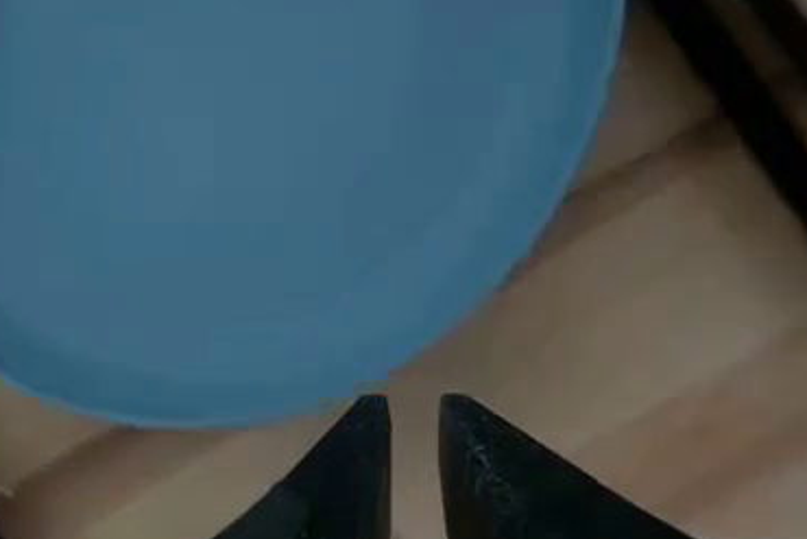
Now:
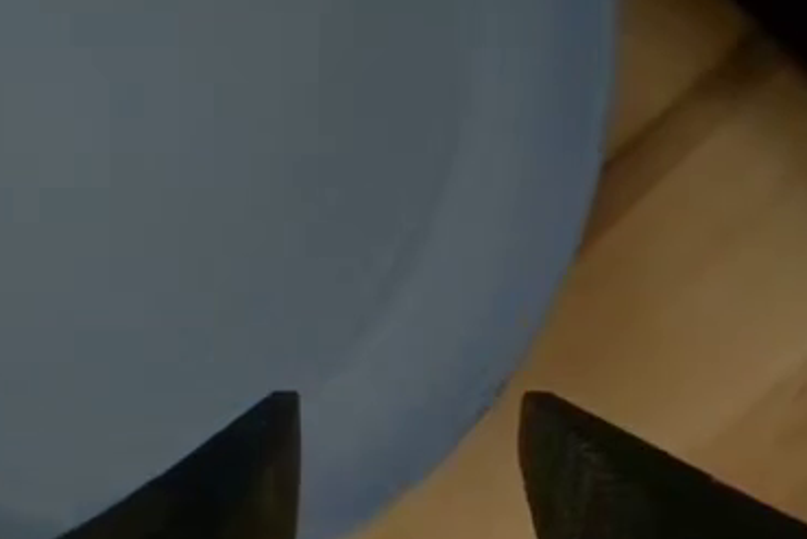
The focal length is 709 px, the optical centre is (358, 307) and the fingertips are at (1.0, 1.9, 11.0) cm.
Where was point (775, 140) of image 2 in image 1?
[716, 195]
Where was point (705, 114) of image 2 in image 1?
[668, 168]
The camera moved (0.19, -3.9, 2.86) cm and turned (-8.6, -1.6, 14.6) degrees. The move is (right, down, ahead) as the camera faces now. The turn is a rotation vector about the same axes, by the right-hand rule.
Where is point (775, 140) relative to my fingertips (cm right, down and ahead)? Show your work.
In image 1: (716, 195)
Lens distortion: small
With the camera's turn undone = (716, 195) rotated by (8.6, 1.6, -14.6) degrees = (702, -15)
Parallax in y = -15 - 140 = -155 px
Pixels from centre = -15 - 307 = -322 px
Depth = (focal length * move down - pixels from centre * move ahead) / parallax = (709 * (-3.9) - (-322) * 2.86) / (-155) = (-2765.1 - (-920.92)) / (-155) = -1844.18 / (-155) = 11.9 cm
Right of the camera = (x - centre x) * depth / focal length = (775 - 358) * 11.9 / 709 = 7.0 cm
Down from the camera = (y - centre y) * depth / focal length = (140 - 307) * 11.9 / 709 = -2.8 cm
From the fingertips = (right, down, depth) - fingertips = (7.0, -2.8, 11.9) - (1.0, 1.9, 11.0) = (6.0, -4.7, 0.9) cm
Would closing now pinch that exact spot? no
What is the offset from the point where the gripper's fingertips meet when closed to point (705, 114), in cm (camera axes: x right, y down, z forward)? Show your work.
In image 1: (668, 168)
Lens distortion: small
With the camera's turn undone = (668, 168) rotated by (8.6, 1.6, -14.6) degrees = (646, -31)
Parallax in y = -31 - 114 = -145 px
Pixels from centre = -31 - 307 = -338 px
Depth = (focal length * move down - pixels from centre * move ahead) / parallax = (709 * (-3.9) - (-338) * 2.86) / (-145) = (-2765.1 - (-966.68)) / (-145) = -1798.42 / (-145) = 12.4 cm
Right of the camera = (x - centre x) * depth / focal length = (705 - 358) * 12.4 / 709 = 6.1 cm
Down from the camera = (y - centre y) * depth / focal length = (114 - 307) * 12.4 / 709 = -3.4 cm
From the fingertips = (right, down, depth) - fingertips = (6.1, -3.4, 12.4) - (1.0, 1.9, 11.0) = (5.1, -5.3, 1.4) cm
Would closing now pinch that exact spot? no
